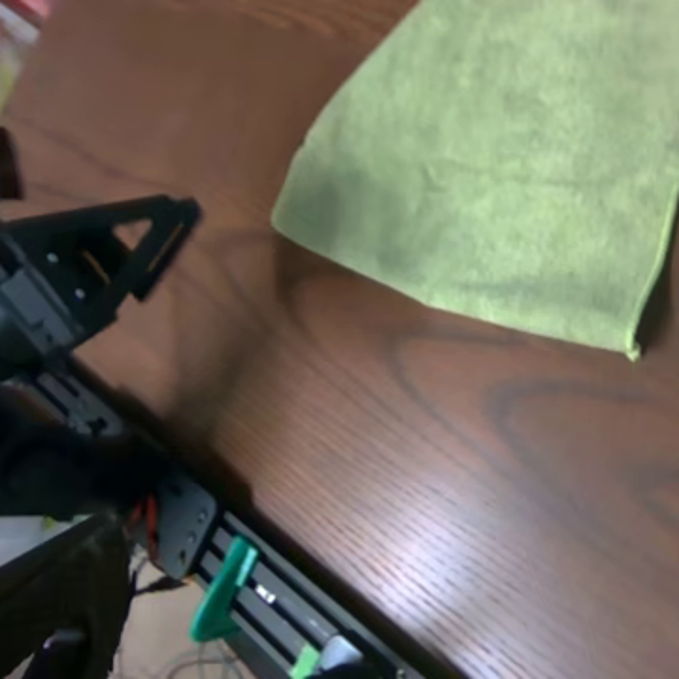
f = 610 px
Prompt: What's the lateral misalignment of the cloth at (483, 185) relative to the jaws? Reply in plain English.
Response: Something like 2.2 inches right.

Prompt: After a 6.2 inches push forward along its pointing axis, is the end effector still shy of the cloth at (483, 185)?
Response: Yes

